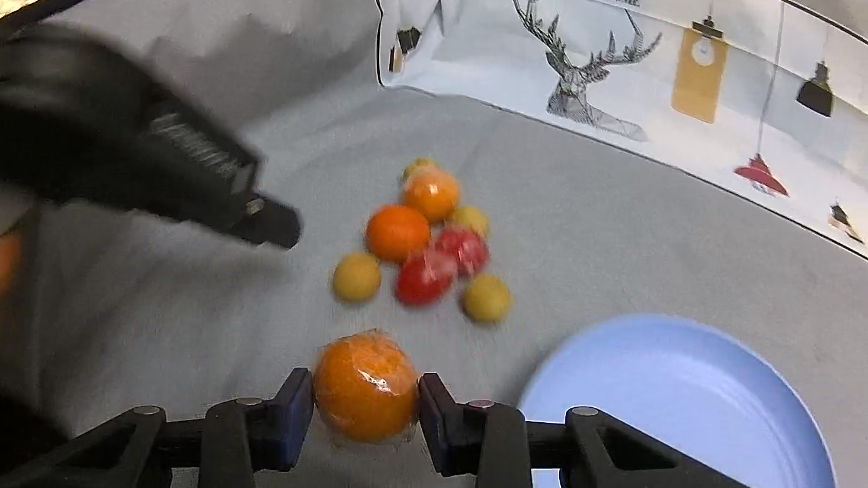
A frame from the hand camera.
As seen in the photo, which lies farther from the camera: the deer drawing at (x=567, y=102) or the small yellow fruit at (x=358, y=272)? The deer drawing
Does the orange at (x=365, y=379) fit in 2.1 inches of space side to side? Yes
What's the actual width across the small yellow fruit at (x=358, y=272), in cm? 2.6 centimetres
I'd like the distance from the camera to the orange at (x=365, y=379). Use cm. 12.6 centimetres
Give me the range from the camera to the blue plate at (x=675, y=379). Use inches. 8.4 inches
